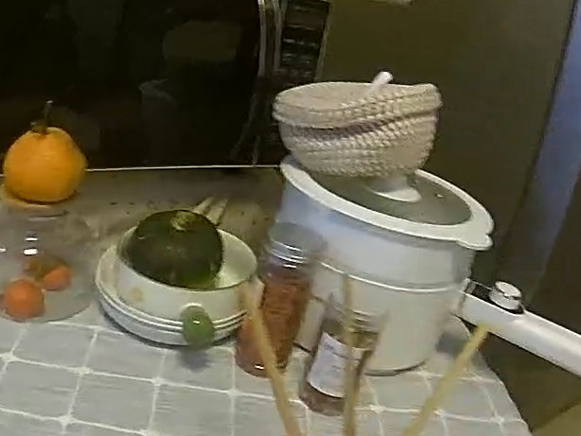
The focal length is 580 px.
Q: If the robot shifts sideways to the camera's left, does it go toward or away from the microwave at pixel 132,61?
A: Toward.
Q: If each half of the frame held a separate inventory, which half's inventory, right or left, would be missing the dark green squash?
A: Right.
